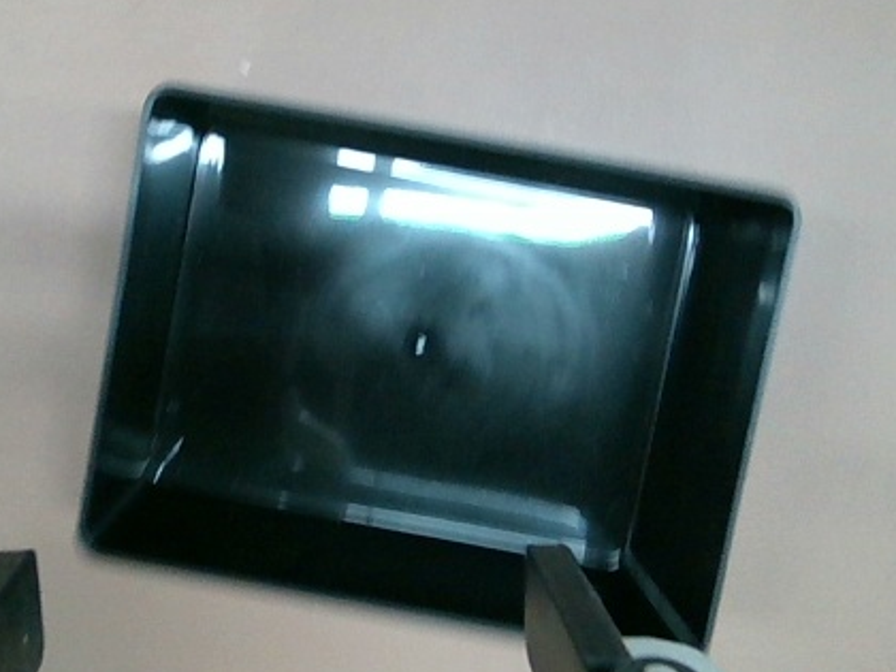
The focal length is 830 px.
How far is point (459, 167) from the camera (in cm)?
49.7
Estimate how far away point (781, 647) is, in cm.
51.1
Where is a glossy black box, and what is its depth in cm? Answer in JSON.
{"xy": [410, 355], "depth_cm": 50.7}
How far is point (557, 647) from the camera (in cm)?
12.4
